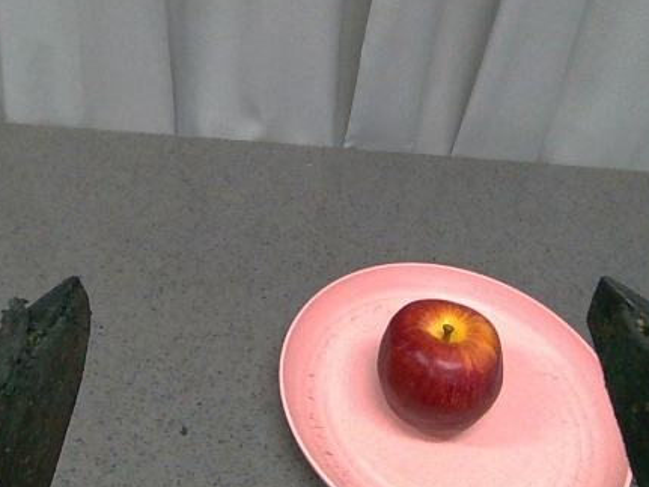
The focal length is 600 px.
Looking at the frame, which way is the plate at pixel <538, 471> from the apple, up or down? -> down
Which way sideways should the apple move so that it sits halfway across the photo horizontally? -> left
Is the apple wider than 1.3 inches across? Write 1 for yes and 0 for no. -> 1
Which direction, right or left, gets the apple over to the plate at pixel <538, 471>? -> right
